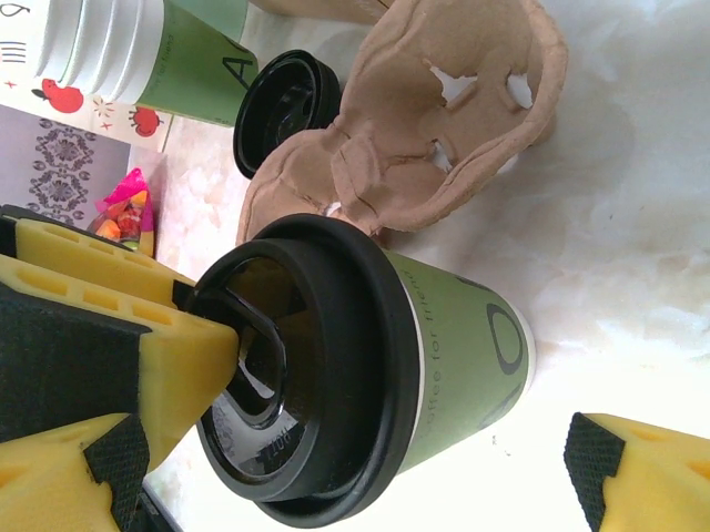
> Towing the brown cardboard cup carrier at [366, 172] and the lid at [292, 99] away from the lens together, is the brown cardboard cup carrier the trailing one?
yes
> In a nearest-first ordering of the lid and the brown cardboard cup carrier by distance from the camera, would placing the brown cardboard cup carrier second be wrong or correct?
wrong
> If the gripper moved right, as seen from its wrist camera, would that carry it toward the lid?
no
